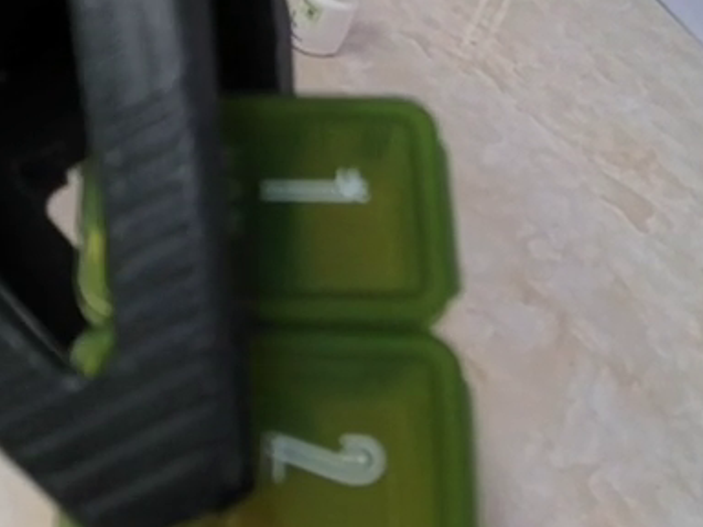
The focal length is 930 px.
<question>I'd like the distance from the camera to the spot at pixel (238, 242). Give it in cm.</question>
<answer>9.7cm</answer>
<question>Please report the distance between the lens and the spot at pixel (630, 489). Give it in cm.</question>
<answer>36.1cm</answer>
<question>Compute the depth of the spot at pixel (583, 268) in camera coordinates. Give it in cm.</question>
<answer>44.1cm</answer>
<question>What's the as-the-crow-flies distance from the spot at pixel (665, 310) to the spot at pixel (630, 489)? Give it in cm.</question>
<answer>11.1cm</answer>
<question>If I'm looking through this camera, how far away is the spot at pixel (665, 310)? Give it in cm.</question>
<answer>44.0cm</answer>
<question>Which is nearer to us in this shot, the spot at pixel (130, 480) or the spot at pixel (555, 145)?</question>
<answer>The spot at pixel (130, 480)</answer>
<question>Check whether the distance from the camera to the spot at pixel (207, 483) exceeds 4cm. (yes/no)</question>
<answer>Yes</answer>
